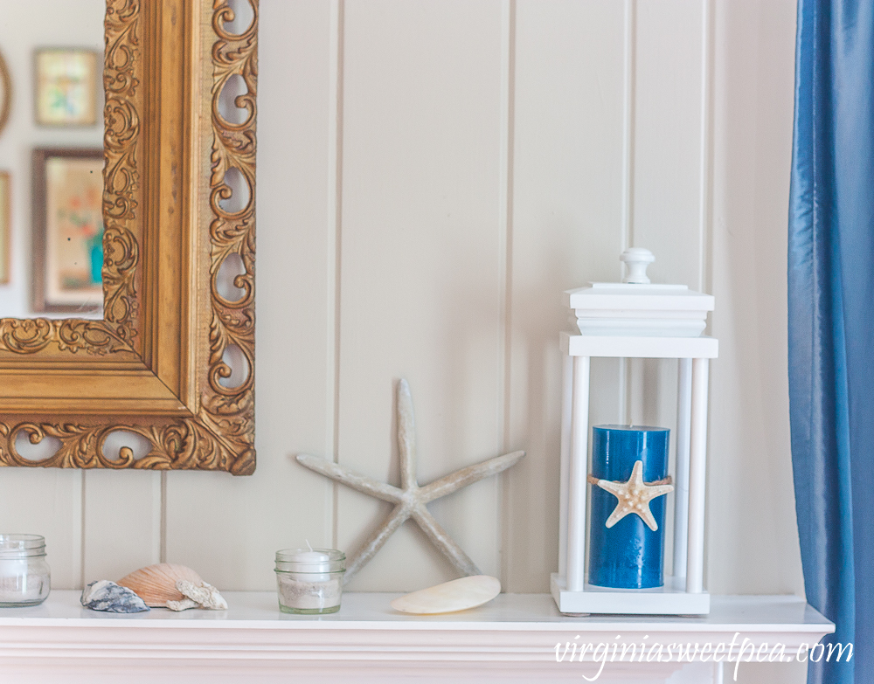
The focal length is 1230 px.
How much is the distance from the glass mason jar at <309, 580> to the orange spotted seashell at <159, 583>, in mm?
149 mm
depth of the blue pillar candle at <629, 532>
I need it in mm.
1138 mm
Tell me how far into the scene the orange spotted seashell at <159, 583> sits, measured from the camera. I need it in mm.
1169 mm
